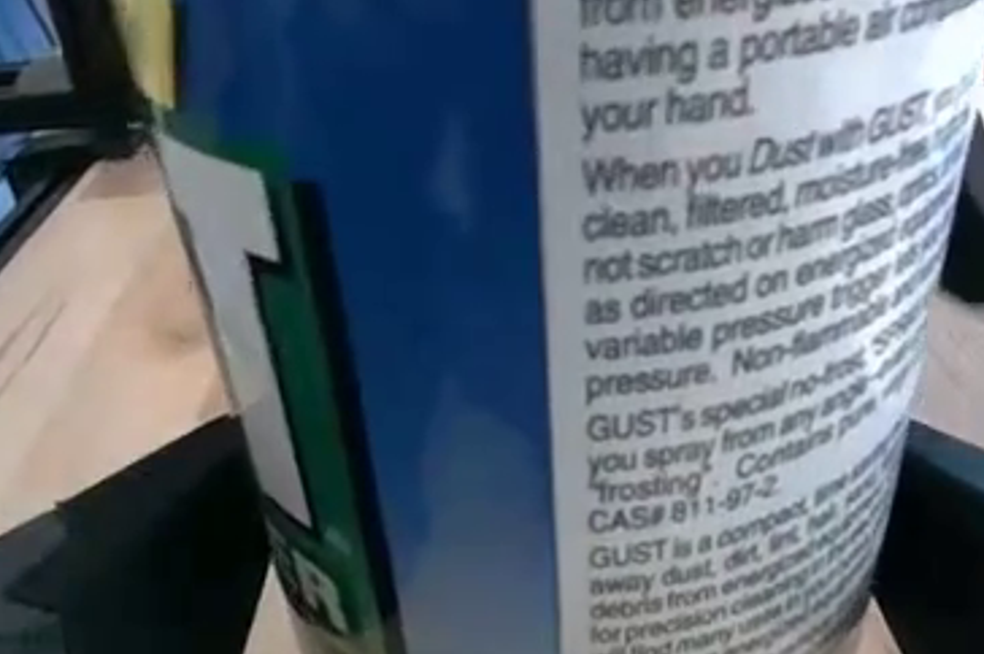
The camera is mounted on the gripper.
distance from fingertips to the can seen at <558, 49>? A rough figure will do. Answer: 7 cm
